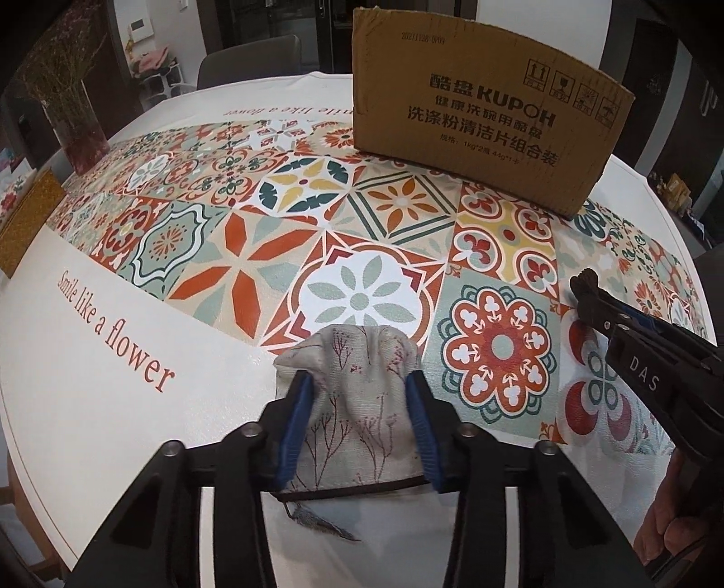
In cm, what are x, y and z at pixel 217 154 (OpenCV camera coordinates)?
(-17.3, -18.7, 27.1)

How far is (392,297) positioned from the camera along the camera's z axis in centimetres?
16.5

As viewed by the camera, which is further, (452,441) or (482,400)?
(482,400)

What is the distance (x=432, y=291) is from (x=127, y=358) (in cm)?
21.6

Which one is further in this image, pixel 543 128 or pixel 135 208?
pixel 135 208

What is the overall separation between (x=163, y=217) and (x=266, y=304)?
0.171 meters

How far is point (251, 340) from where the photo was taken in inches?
6.00

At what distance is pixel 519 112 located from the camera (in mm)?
146

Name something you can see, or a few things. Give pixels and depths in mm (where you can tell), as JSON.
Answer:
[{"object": "golden box", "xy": [27, 222]}, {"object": "grey chair", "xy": [249, 59]}, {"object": "beige cloth pouch", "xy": [353, 353], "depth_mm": 130}, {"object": "round table", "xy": [91, 362]}, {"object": "dark tassel", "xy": [317, 525], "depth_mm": 103}]

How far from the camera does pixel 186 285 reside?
0.570ft

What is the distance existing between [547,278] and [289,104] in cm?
43.1

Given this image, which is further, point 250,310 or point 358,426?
point 250,310

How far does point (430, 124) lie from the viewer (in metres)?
0.190

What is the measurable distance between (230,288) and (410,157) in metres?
0.192

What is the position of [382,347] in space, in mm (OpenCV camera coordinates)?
(11, 19, 132)

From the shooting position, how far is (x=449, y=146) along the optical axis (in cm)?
20.2

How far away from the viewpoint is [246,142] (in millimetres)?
280

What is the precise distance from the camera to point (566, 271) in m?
0.175
